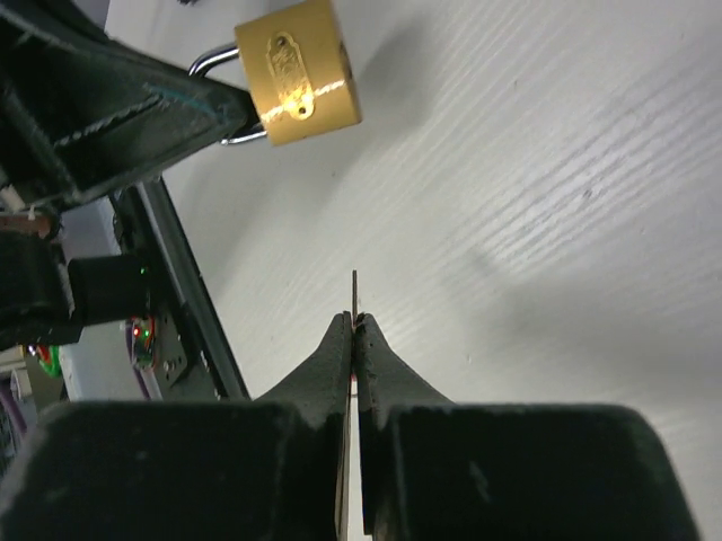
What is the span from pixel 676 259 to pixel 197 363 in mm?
347

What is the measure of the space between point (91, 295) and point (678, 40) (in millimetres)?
408

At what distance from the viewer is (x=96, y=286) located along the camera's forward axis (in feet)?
1.217

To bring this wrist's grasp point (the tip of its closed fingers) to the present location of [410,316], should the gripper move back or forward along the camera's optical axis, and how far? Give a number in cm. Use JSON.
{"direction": "forward", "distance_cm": 5.8}

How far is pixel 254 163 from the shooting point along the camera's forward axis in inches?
11.22

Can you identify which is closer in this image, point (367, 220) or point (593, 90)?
point (593, 90)

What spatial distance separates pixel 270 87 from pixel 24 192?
10.8 centimetres

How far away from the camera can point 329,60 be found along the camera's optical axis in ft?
0.533

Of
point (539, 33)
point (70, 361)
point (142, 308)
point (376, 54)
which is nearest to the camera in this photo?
point (539, 33)

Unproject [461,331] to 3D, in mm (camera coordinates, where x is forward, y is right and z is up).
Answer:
(188, 43, -26)

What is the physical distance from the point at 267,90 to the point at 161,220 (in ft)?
0.896

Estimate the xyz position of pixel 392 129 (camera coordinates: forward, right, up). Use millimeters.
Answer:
(201, 14, 65)

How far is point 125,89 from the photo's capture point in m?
0.174

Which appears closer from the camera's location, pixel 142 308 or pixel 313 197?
pixel 313 197

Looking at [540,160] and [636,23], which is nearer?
[636,23]

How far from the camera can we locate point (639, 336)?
140 mm

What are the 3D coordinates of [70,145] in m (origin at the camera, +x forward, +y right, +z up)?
(0.178, -0.118, 0.051)

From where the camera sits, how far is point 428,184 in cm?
19.1

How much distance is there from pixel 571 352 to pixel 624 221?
4.9 cm

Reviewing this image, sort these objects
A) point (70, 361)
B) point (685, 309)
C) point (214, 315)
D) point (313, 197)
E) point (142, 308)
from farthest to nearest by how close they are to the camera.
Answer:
point (70, 361) > point (142, 308) > point (214, 315) > point (313, 197) > point (685, 309)

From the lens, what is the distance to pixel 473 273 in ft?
0.593

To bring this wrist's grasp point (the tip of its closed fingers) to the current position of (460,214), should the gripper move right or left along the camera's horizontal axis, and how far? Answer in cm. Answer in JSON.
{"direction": "right", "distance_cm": 4.3}

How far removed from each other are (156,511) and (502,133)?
0.165 meters

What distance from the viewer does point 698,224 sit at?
0.413 feet

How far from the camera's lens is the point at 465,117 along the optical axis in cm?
17.5

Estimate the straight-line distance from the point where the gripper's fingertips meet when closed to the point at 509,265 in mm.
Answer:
65

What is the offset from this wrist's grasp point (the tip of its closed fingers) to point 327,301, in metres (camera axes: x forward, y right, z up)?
(0.100, -0.017, 0.000)
